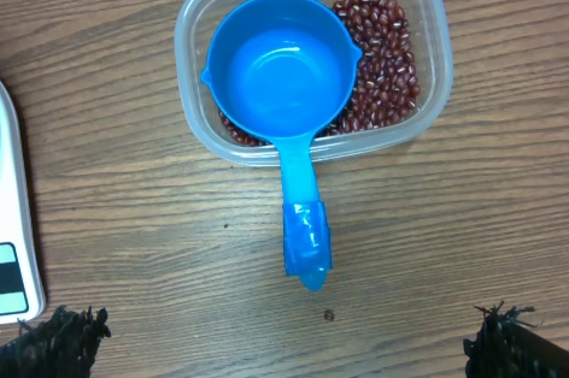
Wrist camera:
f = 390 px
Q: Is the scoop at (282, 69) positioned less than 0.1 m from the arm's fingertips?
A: no
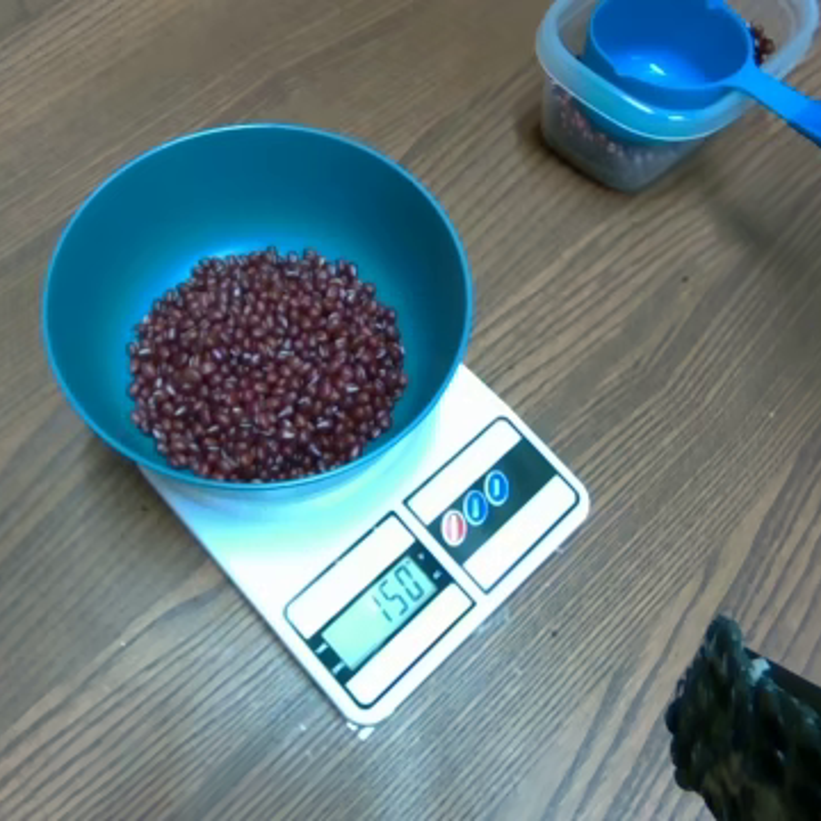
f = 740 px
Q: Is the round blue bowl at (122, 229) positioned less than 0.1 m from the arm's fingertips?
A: no
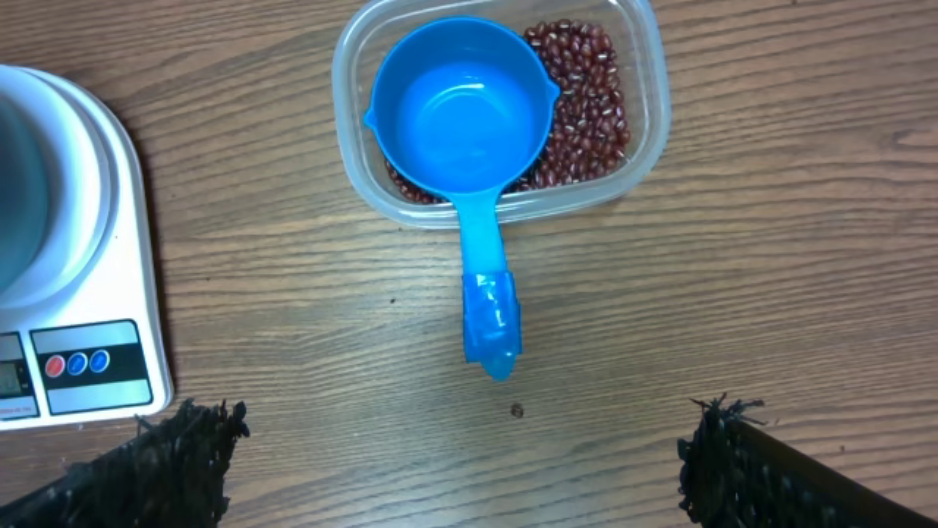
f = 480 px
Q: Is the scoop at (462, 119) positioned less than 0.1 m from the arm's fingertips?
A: no
